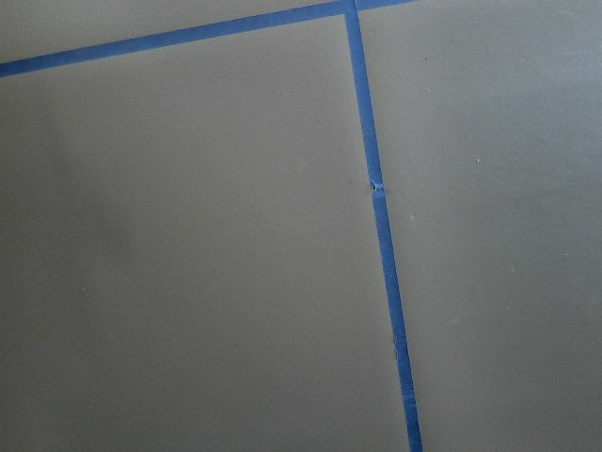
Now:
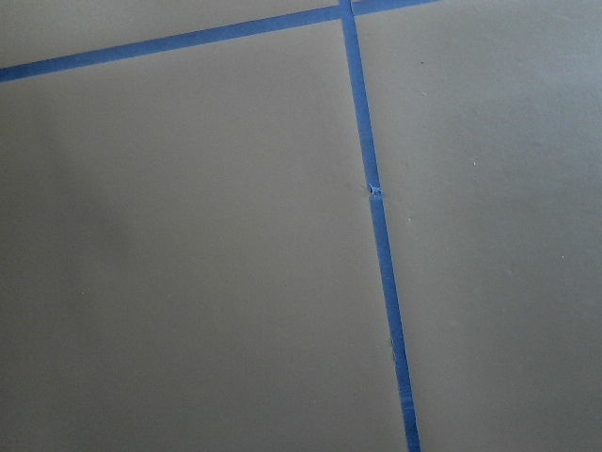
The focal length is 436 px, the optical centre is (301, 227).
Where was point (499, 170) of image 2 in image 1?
[502, 167]
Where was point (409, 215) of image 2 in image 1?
[412, 212]
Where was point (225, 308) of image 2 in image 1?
[226, 305]
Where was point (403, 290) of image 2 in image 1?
[405, 287]
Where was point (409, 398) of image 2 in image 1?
[411, 396]
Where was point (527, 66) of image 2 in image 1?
[531, 62]
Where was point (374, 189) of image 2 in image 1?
[377, 186]
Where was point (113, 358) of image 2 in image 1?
[114, 355]
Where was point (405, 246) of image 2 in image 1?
[408, 243]
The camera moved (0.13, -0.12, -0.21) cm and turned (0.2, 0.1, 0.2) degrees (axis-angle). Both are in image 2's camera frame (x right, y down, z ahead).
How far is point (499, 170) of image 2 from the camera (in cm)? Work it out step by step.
Same point in image 1: (502, 167)
Lens distortion: small
Corrected for the turn = (502, 167) rotated by (-0.2, -0.1, -0.2) degrees = (501, 168)
Parallax in x = 501 - 499 = 2 px, too small to triangulate
Depth ≈ 33.2 cm
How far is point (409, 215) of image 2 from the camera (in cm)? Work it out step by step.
Same point in image 1: (412, 212)
Lens distortion: small
Corrected for the turn = (412, 212) rotated by (-0.2, -0.1, -0.2) degrees = (411, 213)
Parallax in x = 411 - 409 = 2 px, too small to triangulate
Depth ≈ 33.7 cm
